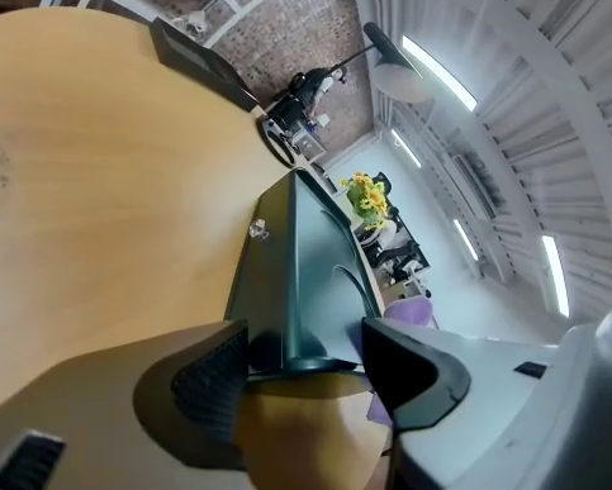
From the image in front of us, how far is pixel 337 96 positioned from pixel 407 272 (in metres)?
4.45

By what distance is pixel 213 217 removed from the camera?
0.19 m

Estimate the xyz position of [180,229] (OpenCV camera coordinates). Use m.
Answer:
(-0.108, -0.011, 0.149)

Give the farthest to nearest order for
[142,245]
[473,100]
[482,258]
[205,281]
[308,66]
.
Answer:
[482,258] → [308,66] → [473,100] → [205,281] → [142,245]

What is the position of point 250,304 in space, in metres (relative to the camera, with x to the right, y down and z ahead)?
(-0.035, 0.038, 0.119)

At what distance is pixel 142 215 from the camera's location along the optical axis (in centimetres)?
12.3

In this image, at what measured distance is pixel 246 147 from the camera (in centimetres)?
34.6

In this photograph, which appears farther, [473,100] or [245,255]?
[473,100]

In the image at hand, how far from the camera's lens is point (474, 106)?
49.20 inches

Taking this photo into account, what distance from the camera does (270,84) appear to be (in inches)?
84.81

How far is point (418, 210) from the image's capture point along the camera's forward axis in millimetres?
4538

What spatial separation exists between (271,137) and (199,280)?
51.9 cm

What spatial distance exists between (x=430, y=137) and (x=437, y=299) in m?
4.19

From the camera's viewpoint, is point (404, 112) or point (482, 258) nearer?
point (404, 112)

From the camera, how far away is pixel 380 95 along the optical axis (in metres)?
3.36

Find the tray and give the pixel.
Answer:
[308,269]

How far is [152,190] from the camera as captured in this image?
0.14 metres

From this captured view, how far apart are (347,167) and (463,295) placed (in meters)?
4.77
